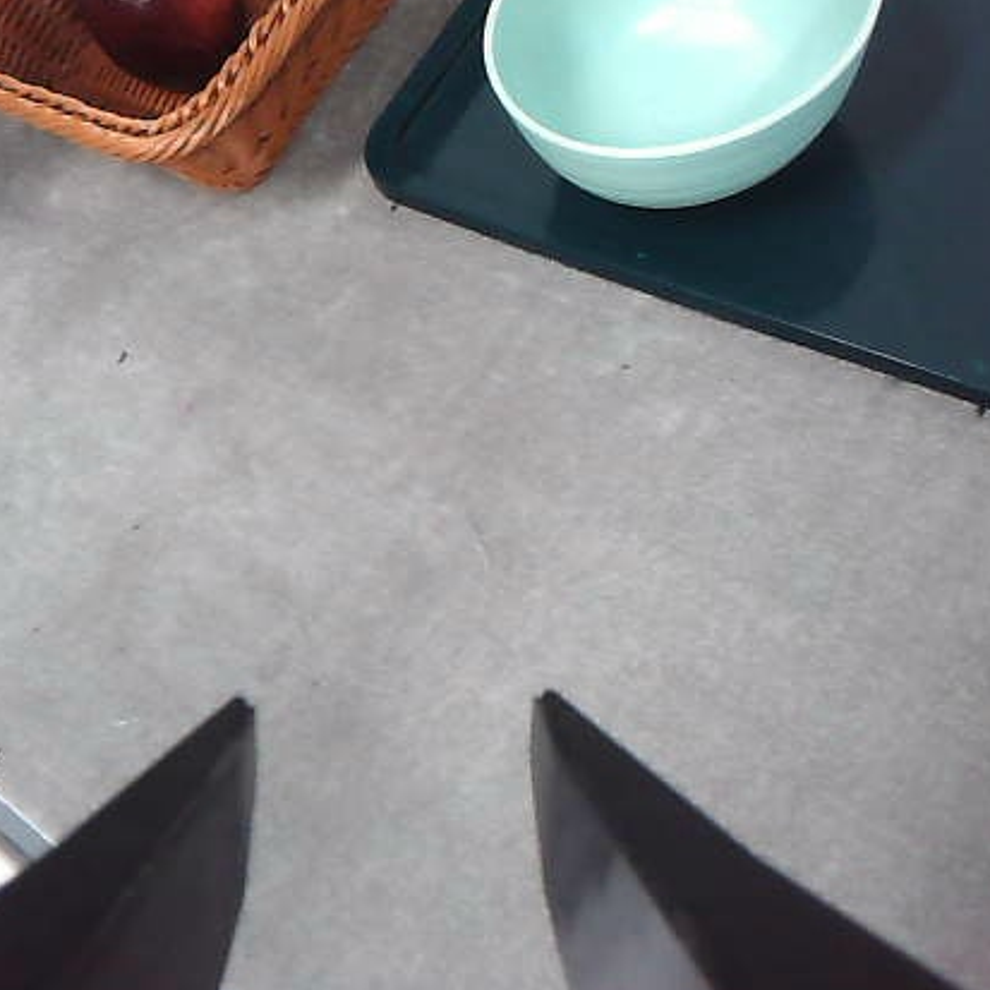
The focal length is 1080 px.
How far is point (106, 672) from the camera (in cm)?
36.4
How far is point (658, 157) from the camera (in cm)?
31.4
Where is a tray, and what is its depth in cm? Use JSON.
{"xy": [948, 245], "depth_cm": 33.1}
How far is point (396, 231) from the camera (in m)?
0.409
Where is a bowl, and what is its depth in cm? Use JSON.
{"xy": [674, 41], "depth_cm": 38.9}
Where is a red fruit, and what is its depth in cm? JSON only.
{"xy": [159, 1], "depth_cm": 42.3}
